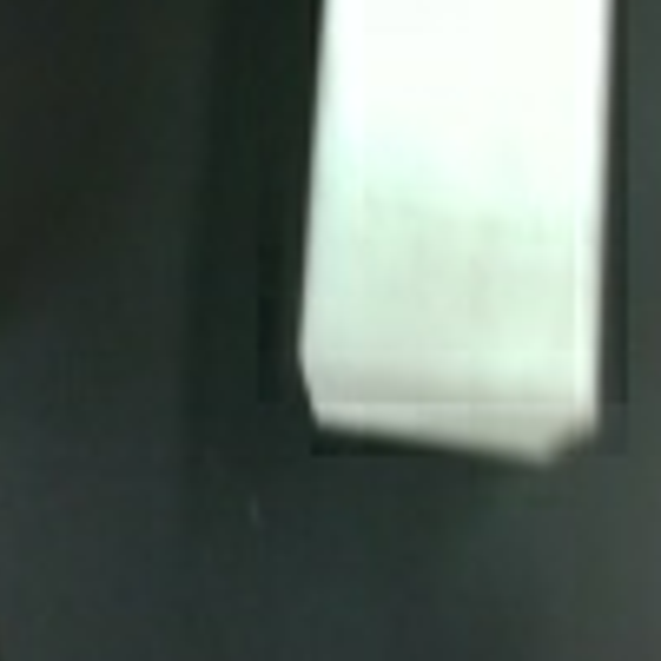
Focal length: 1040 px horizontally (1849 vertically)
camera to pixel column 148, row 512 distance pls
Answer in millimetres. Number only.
138
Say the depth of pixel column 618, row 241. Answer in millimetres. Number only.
140
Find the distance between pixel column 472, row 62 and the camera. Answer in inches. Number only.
4.3
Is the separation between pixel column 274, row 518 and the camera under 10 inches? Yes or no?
yes
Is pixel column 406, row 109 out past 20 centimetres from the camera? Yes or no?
no
